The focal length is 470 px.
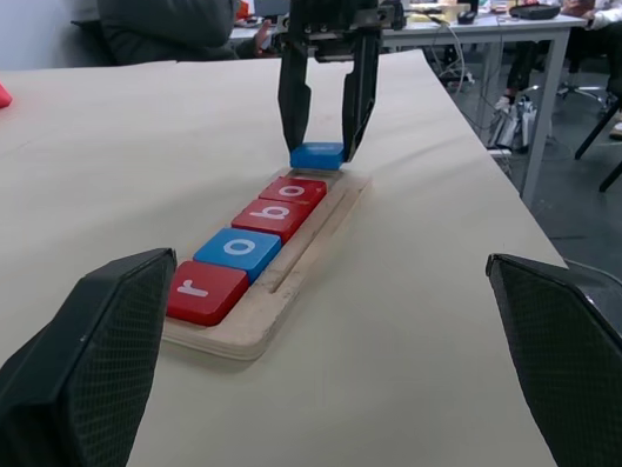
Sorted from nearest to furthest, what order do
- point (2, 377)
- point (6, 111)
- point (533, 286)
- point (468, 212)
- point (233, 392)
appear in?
point (2, 377), point (533, 286), point (233, 392), point (468, 212), point (6, 111)

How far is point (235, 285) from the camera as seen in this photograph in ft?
0.60

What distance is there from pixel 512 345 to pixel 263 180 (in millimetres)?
245

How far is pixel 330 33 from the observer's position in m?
0.28

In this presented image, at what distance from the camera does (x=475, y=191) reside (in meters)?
0.30

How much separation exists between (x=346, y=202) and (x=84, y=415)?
21.7 cm

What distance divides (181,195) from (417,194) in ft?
0.51

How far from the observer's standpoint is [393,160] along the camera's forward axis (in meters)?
0.35

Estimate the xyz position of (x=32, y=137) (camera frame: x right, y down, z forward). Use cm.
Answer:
(-28.2, -9.8, 45.8)

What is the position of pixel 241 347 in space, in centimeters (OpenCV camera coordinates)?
(-2.5, 4.1, 16.5)

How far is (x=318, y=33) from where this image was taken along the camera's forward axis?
0.922 feet

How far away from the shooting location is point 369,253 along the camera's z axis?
239 millimetres

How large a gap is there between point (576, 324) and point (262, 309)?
125 millimetres

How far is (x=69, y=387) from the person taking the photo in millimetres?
56

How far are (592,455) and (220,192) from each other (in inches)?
10.62

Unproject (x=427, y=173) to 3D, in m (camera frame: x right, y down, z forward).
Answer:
(0.081, -0.042, 0.326)

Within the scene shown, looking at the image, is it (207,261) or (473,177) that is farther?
(473,177)

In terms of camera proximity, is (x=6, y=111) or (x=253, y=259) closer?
(x=253, y=259)

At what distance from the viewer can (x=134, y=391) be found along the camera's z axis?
0.252 feet

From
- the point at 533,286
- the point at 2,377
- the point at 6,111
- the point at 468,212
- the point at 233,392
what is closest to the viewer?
the point at 2,377

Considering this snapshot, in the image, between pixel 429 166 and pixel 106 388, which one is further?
pixel 429 166

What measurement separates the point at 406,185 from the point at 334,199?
6.4cm

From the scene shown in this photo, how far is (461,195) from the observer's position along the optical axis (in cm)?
29.2
